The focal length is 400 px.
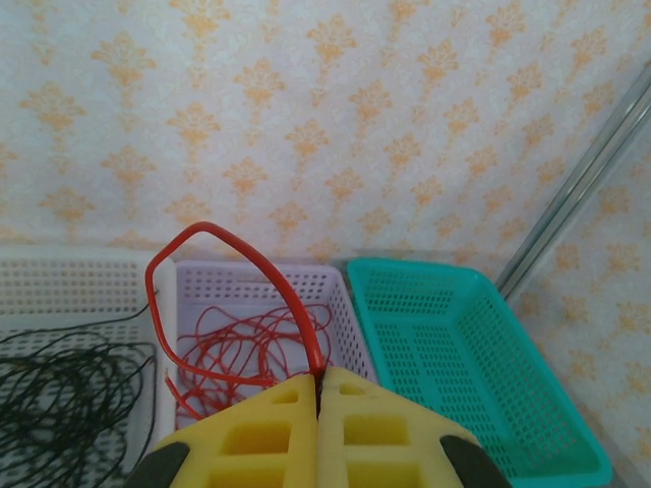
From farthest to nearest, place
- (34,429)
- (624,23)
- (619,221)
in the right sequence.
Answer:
(619,221), (624,23), (34,429)

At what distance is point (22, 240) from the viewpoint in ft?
1.668

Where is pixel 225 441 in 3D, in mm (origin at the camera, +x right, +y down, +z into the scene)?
(-16, 32, 65)

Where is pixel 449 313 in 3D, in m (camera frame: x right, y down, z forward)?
(0.234, 0.125, 0.727)

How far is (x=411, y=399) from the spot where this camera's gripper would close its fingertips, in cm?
54.4

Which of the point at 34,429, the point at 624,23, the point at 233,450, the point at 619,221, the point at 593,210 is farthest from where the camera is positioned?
the point at 593,210

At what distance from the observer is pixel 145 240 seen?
1.827 ft

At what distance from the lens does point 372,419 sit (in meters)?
0.071

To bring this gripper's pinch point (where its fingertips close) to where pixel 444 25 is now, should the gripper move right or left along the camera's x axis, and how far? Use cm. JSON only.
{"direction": "right", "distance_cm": 14.5}

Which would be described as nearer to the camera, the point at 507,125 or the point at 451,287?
the point at 507,125

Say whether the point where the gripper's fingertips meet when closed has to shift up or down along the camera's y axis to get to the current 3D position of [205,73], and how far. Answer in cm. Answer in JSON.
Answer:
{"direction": "up", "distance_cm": 22.4}

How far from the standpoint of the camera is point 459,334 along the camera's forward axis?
2.319 feet

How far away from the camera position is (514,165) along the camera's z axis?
642 mm

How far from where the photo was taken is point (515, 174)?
2.153 feet

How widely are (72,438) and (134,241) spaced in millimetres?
249

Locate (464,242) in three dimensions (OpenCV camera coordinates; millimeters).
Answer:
(265, -5, 735)

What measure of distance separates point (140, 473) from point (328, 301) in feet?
2.019

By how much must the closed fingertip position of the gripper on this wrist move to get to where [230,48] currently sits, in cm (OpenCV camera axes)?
(-9.9, -24.7, 33.6)

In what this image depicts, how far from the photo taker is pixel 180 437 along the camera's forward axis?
0.209ft

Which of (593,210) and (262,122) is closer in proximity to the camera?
(262,122)

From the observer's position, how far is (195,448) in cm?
6.1

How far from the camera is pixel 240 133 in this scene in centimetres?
49.5

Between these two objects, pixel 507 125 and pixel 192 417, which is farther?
pixel 507 125

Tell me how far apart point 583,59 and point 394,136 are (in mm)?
280

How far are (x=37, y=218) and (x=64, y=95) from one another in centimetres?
16.9

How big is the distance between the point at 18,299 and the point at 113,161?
22.5 cm

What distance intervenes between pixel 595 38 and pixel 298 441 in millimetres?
669
